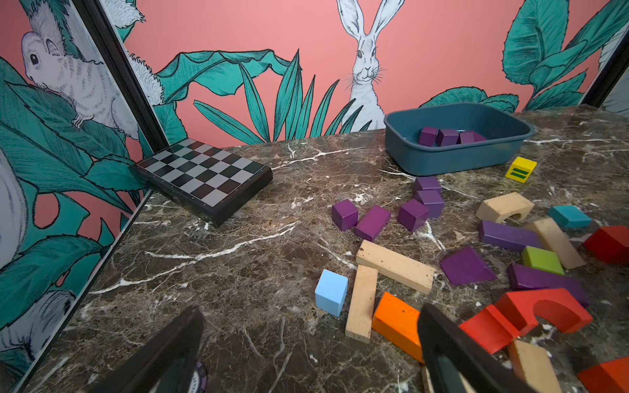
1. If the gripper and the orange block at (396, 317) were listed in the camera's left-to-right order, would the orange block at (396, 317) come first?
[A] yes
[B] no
[B] no
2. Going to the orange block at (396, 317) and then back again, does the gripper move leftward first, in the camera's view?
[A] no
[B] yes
[A] no
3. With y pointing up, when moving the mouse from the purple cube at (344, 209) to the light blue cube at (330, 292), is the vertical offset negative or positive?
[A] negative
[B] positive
[A] negative
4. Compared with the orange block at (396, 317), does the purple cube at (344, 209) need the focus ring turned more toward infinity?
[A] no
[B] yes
[B] yes
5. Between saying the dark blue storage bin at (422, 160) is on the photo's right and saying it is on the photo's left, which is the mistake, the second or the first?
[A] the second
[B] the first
[A] the second
